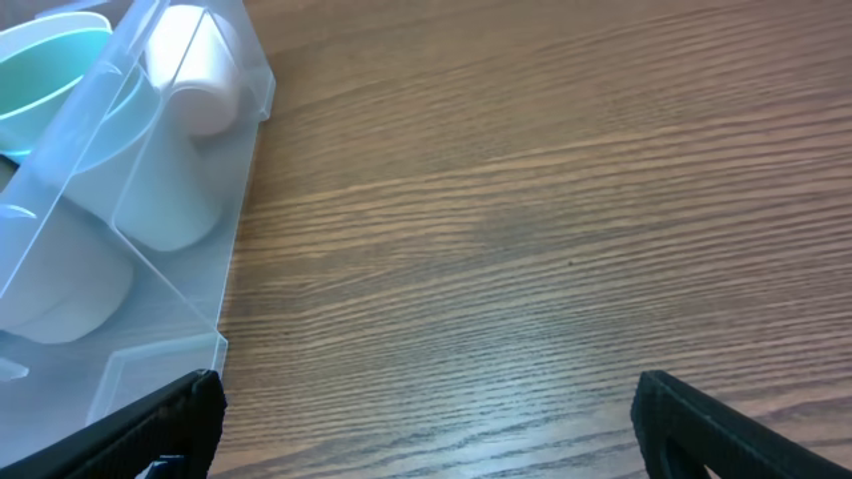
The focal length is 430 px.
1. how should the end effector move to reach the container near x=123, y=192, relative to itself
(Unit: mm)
Left: 134 mm, up: 10 mm and forward: 109 mm.
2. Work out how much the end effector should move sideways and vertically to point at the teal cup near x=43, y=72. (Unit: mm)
Left: 318 mm and up: 49 mm.
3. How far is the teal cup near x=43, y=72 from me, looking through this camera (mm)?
357 mm.
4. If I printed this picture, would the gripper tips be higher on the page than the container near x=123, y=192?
No.
